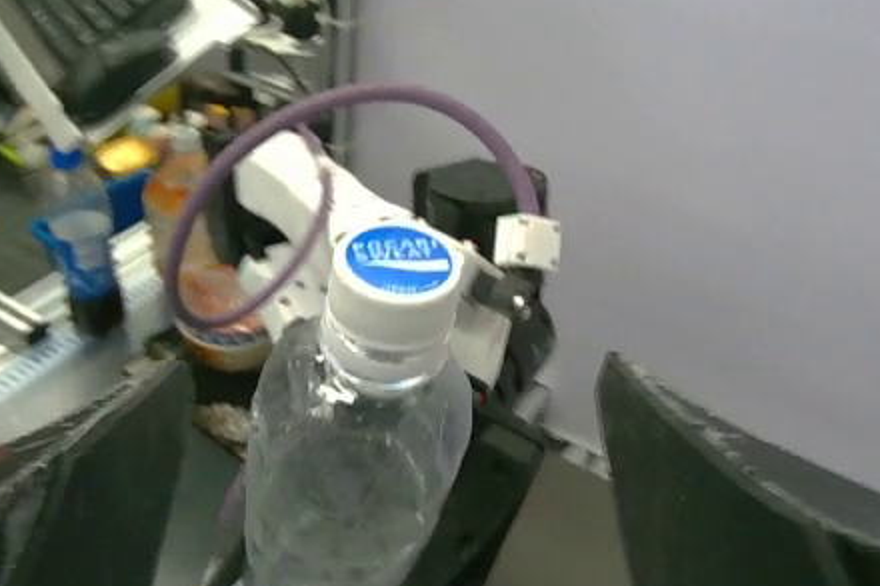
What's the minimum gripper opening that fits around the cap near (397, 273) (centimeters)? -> Around 3 cm
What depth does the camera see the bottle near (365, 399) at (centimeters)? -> Around 19 cm
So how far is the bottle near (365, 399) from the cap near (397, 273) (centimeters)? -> Around 4 cm
